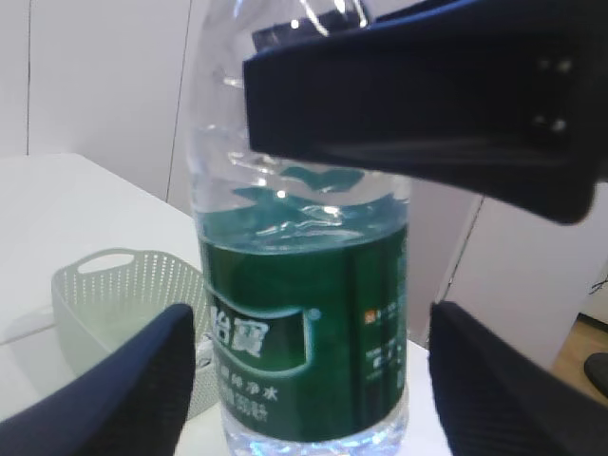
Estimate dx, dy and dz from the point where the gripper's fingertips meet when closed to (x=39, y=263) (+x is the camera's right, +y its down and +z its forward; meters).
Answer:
(-0.382, 0.042, 0.556)

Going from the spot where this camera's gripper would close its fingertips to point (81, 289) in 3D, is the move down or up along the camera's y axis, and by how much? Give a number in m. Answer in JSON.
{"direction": "down", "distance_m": 0.059}

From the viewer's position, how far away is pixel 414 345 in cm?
67.4

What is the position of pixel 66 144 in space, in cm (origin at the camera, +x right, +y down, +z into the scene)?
(-56.2, -16.0, 111.6)

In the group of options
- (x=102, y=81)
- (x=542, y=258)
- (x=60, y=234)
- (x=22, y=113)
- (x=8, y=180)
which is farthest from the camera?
(x=542, y=258)

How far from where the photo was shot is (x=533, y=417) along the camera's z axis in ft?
0.23

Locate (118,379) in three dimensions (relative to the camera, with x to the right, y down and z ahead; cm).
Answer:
(-3.2, 2.9, 8.2)

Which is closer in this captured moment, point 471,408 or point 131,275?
point 471,408

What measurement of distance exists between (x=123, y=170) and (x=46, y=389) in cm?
88.7

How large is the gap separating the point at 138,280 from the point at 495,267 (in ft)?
3.98

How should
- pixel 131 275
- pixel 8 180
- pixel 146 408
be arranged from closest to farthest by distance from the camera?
1. pixel 146 408
2. pixel 131 275
3. pixel 8 180

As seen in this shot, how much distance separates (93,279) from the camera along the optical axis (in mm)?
568

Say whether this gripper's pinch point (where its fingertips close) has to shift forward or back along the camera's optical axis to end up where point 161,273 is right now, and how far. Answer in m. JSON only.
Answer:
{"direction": "forward", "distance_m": 0.485}

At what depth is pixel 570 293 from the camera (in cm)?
146.8

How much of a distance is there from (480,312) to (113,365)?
5.308 feet

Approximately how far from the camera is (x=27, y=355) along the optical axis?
510 millimetres

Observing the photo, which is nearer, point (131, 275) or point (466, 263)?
point (131, 275)

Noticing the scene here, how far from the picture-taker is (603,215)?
4.472ft

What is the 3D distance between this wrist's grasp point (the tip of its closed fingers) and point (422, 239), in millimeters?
1528

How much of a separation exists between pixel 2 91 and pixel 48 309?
601 mm

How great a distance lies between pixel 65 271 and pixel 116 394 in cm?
51.4

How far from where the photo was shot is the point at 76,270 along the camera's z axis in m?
0.55

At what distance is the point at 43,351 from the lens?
0.52m

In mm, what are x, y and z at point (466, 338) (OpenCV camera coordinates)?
(33, 26, 96)

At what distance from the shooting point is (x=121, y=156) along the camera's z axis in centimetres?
125.2

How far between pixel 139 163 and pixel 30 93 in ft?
1.13
